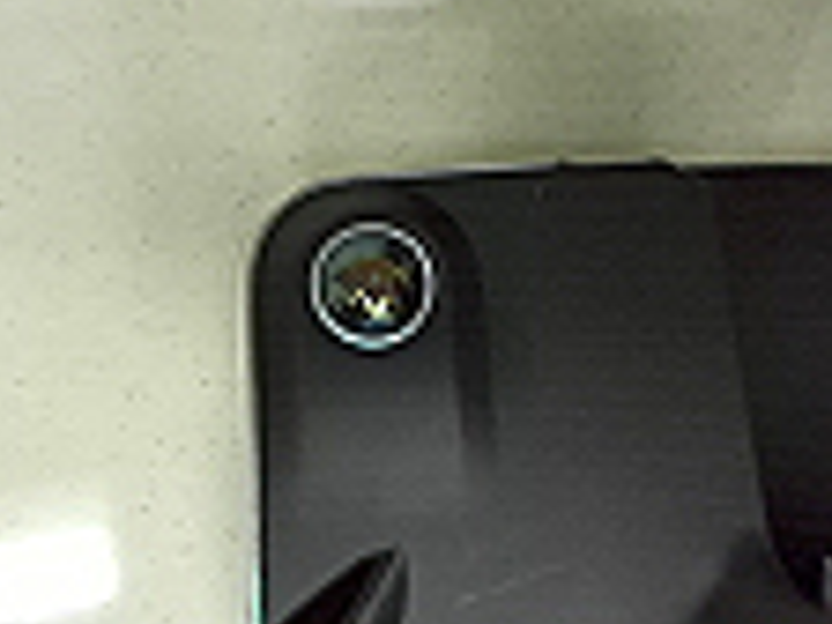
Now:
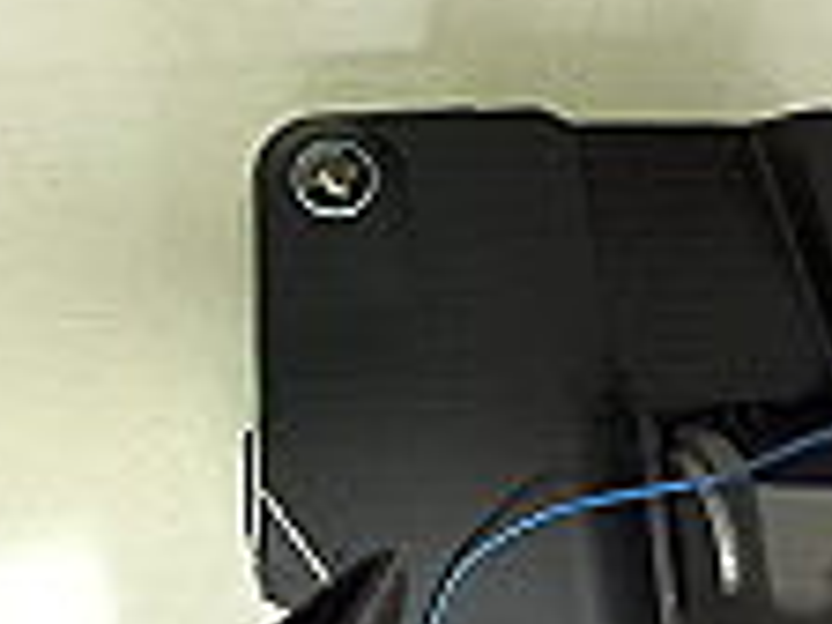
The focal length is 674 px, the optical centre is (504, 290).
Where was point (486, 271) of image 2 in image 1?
[590, 421]
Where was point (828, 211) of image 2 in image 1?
out of view
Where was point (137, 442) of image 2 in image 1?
[111, 537]
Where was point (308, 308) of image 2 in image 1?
[331, 484]
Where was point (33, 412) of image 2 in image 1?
out of view
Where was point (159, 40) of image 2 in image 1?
[134, 18]
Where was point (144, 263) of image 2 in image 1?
[118, 310]
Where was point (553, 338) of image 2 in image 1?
[688, 526]
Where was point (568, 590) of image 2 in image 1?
out of view
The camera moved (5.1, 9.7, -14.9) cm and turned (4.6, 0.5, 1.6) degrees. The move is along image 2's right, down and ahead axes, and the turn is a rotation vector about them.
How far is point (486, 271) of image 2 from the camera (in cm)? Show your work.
In image 1: (590, 421)
Lens distortion: small
With the camera's turn undone = (590, 421) rotated by (-4.6, -0.5, -1.6) degrees = (590, 476)
Shift in y = 476 - 271 = 205 px
Pixels from centre = 476 - 290 = 186 px
Depth = (focal length * move down - pixels from centre * move ahead) / shift = (674 * 9.7 - 186 * (-14.9)) / 205 = (6537.8 - (-2771.4)) / 205 = 9309.2 / 205 = 45.4 cm
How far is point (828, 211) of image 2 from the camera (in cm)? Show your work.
In image 1: out of view, so can't triangulate
Depth ~ 51.6 cm
